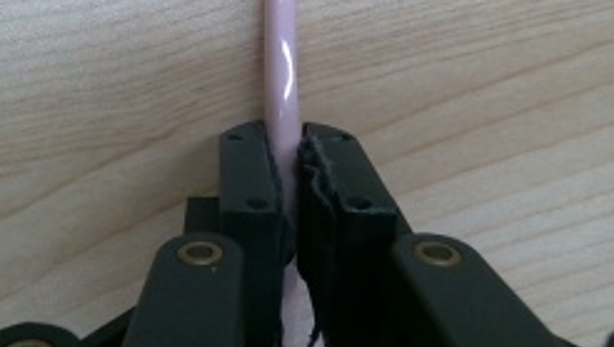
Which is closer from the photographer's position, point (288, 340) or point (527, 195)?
point (288, 340)

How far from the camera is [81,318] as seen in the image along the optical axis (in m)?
0.10

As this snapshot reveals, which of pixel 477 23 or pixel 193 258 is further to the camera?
pixel 477 23

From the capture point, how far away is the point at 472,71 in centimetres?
11.5

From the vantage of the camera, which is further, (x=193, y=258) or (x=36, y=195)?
(x=36, y=195)

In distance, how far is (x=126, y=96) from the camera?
0.323 feet

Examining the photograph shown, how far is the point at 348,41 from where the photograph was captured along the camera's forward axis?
107 millimetres

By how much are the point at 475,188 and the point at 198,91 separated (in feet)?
0.20

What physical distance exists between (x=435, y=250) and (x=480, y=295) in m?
0.01

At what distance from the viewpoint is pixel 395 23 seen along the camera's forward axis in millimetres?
109

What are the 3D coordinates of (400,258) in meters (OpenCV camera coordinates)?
(0.012, 0.011, 0.074)

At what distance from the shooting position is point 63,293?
0.10 metres

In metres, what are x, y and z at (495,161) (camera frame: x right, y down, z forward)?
(0.039, -0.003, 0.120)

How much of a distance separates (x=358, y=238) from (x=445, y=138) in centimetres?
4.8

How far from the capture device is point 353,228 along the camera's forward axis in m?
0.08

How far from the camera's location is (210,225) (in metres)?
0.08

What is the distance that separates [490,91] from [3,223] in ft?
0.33

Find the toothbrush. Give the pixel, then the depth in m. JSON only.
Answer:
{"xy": [278, 13], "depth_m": 0.101}
